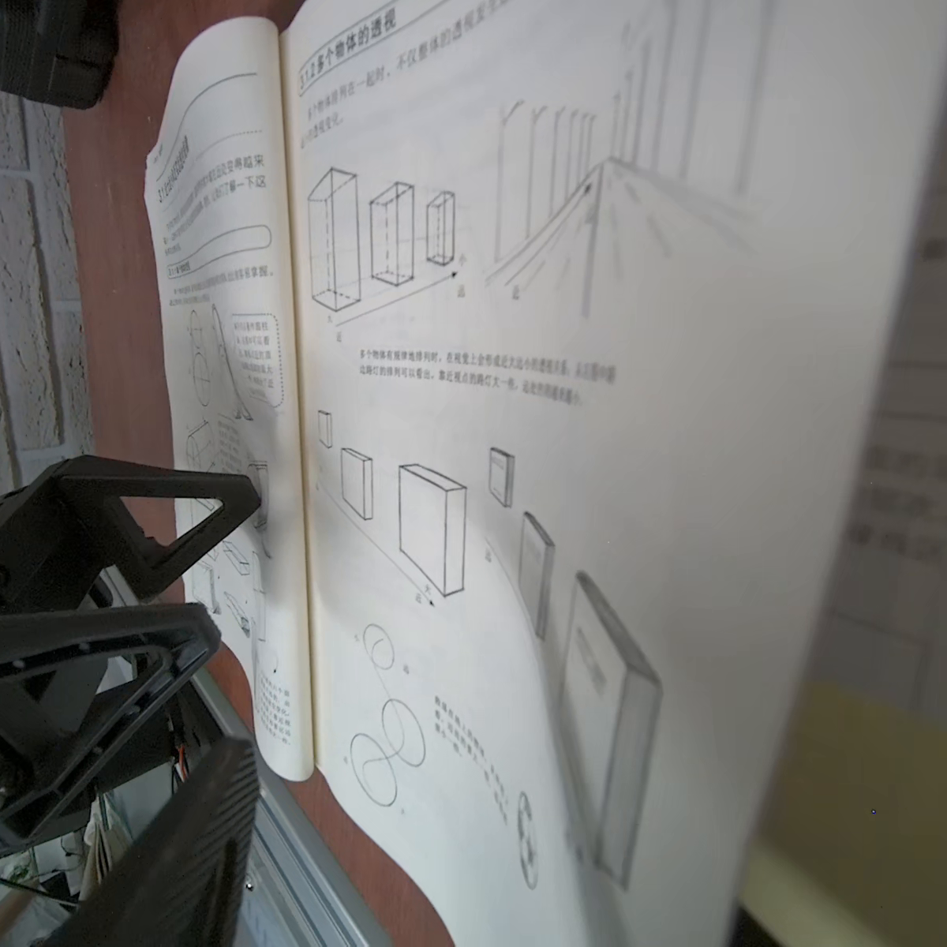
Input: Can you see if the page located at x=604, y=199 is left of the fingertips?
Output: nope
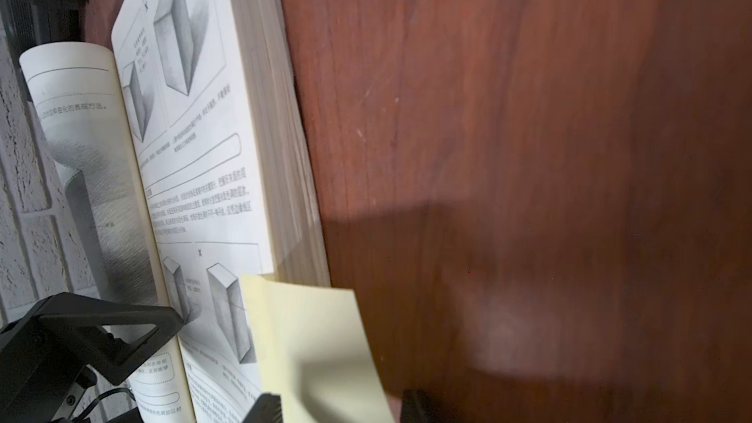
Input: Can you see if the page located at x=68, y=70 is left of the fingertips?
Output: yep
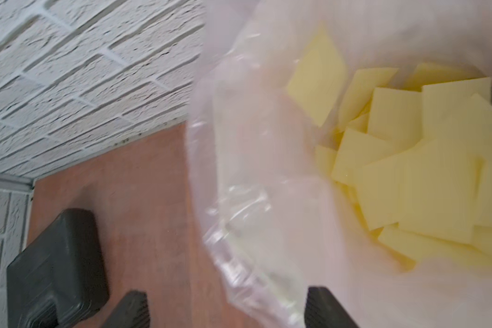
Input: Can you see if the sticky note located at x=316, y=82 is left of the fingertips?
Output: nope
